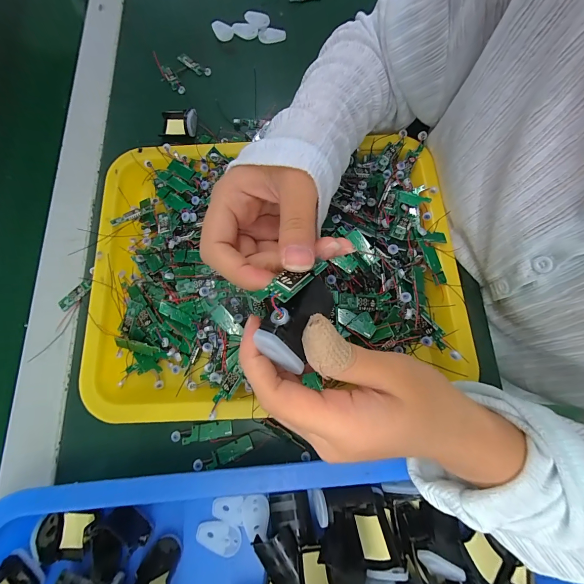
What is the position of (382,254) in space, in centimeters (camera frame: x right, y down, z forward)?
(7.5, -3.3, 24.9)

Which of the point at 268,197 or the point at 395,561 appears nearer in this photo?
the point at 268,197

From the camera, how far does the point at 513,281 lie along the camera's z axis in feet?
0.759

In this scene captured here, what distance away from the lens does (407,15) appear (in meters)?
0.212

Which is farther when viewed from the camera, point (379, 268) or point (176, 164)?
point (176, 164)

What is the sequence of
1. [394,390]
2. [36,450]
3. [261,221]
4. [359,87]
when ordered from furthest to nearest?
[36,450] → [359,87] → [261,221] → [394,390]

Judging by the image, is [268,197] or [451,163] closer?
[268,197]

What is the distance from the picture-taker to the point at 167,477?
221 mm

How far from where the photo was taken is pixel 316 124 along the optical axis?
153 mm

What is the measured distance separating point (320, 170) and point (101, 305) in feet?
0.749

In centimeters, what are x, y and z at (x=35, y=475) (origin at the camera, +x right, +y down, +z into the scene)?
(-22.1, 15.6, 24.6)

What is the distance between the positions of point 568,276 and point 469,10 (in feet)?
0.615

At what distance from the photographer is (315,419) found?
0.426ft

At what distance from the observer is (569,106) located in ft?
0.567

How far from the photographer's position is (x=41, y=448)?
9.87 inches

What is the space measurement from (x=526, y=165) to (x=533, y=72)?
0.055 meters

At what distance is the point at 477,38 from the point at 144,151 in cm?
29.9

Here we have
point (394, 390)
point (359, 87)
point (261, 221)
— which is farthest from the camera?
point (359, 87)

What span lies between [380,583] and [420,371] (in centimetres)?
18.1

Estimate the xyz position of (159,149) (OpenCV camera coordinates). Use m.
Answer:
(-0.140, -0.150, 0.285)

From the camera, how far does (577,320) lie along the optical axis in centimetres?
21.3

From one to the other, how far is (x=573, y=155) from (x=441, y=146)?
0.346 feet

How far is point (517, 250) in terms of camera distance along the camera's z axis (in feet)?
0.726
